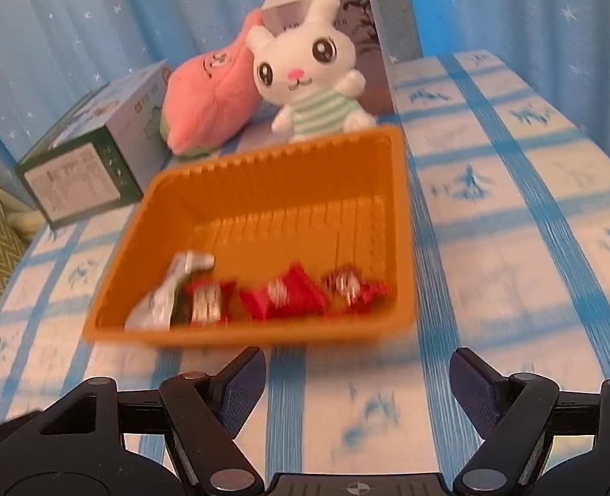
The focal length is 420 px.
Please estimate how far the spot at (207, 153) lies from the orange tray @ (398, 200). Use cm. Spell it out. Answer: forty centimetres
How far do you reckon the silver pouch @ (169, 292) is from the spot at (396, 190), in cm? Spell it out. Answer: twenty-two centimetres
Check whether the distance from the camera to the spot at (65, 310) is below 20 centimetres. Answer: no
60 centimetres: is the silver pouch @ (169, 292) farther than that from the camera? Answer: no
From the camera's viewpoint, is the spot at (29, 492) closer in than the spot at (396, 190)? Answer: yes
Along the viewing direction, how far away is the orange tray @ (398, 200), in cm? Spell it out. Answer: thirty-two centimetres
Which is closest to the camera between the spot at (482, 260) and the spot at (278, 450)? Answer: the spot at (278, 450)
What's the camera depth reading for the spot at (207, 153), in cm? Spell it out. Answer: sixty-three centimetres
